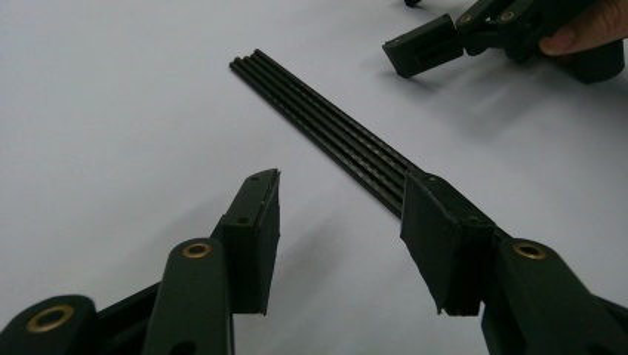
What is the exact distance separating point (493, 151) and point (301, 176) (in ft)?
0.356

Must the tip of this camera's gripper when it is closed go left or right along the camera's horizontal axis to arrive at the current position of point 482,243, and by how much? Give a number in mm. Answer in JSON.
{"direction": "right", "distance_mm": 27}

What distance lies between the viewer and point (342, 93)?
0.188 meters

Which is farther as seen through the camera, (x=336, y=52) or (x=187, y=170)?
(x=336, y=52)

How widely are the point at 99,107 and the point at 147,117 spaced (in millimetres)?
26

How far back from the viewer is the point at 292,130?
0.554 ft

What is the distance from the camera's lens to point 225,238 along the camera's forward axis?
0.073 m

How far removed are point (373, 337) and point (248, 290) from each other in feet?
0.222

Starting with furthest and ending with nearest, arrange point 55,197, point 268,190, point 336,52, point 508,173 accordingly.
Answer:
point 336,52, point 508,173, point 55,197, point 268,190

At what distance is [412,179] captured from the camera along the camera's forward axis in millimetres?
93

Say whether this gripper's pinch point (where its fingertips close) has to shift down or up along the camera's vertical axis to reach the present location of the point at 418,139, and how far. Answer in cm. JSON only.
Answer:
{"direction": "up", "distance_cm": 2.8}

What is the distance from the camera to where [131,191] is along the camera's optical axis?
14.1 centimetres

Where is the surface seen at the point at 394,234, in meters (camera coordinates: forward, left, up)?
(0.143, -0.036, -0.025)

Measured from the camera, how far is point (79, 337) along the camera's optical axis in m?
0.051

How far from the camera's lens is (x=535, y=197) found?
162 millimetres

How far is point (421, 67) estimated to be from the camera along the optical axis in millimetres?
187

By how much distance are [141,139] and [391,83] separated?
14.4 centimetres

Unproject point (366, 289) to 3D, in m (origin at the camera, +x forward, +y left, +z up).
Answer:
(0.129, -0.021, -0.045)

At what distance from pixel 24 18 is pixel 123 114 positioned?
10.9 centimetres

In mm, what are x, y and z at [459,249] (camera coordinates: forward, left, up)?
(71, -32, -16)

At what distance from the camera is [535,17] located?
0.148 m

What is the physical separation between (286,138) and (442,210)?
0.103 meters

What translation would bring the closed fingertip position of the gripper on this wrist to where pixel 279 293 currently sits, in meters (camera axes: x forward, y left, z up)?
(0.011, 0.023, -0.038)

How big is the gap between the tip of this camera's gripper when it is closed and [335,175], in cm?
4.4

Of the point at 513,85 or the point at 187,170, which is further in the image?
the point at 513,85

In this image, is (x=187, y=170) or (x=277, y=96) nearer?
(x=187, y=170)

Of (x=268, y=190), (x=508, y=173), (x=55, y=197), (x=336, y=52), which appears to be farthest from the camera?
(x=336, y=52)
